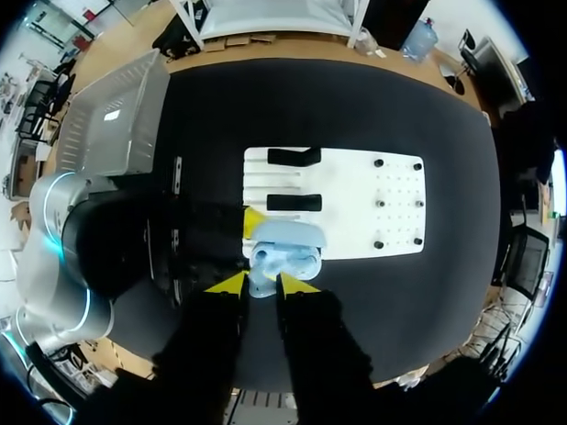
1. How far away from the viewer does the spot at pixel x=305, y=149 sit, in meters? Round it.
Looks like 0.27m.
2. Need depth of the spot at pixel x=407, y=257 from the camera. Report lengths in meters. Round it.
It's roughly 0.27m from the lens.
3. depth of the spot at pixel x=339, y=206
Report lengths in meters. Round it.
Close to 0.27m.
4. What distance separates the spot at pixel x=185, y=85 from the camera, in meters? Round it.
I'd say 0.27m.
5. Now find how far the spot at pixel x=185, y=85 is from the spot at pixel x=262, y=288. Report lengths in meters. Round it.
Estimated: 0.36m.
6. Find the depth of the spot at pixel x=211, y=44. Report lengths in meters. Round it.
0.96m from the camera.
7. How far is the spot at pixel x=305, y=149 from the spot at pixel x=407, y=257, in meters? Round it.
Around 0.24m, point to point.
